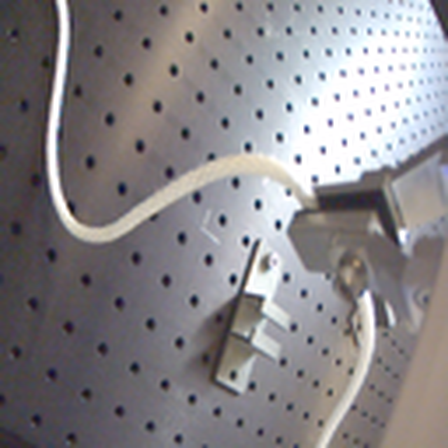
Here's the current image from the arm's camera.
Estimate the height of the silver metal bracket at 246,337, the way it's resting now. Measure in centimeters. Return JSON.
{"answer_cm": 2.9}
